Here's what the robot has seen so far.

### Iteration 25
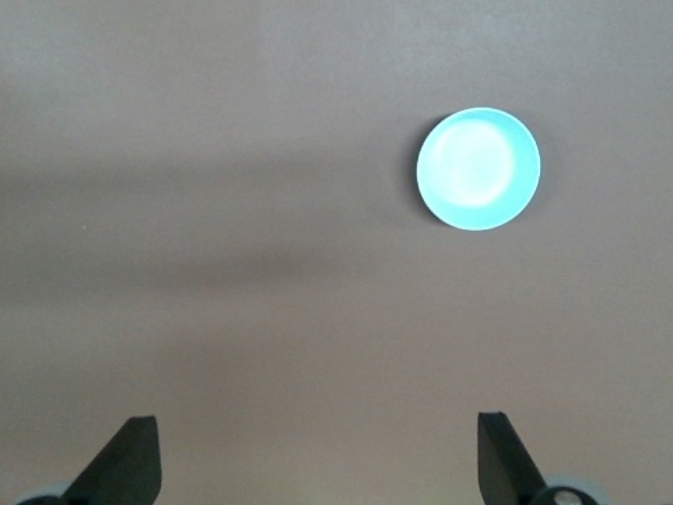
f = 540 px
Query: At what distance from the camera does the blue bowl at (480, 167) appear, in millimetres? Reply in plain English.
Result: The blue bowl at (480, 167) is at a depth of 559 millimeters.

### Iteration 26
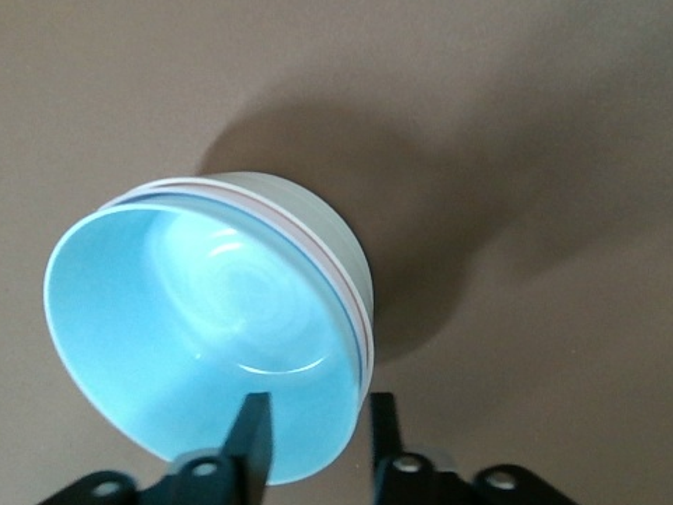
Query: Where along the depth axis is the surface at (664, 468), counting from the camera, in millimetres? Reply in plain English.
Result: The camera depth at the surface at (664, 468) is 215 millimeters.
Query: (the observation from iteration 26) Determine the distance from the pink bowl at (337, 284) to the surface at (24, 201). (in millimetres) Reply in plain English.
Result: The 3D distance between the pink bowl at (337, 284) and the surface at (24, 201) comes to 177 millimeters.
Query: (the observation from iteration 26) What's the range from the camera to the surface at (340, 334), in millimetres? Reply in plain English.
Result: The depth of the surface at (340, 334) is 154 millimeters.
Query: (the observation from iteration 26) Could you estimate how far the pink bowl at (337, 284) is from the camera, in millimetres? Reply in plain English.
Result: The estimated depth of the pink bowl at (337, 284) from the camera is 155 millimeters.
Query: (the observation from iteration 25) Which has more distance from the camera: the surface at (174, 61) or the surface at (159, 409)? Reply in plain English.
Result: From the camera's viewpoint, the farther of the surface at (159, 409) and the surface at (174, 61) is the surface at (159, 409).
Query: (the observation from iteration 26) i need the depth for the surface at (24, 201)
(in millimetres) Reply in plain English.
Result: The surface at (24, 201) appears at a camera distance of 252 millimeters.
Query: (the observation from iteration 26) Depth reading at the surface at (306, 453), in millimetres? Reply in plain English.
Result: The surface at (306, 453) is at a depth of 188 millimeters.
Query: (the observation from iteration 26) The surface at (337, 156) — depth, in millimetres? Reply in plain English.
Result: The range from the camera to the surface at (337, 156) is 203 millimeters.
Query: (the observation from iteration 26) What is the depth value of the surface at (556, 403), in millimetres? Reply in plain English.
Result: Along the camera's viewing axis, the surface at (556, 403) is 217 millimeters out.
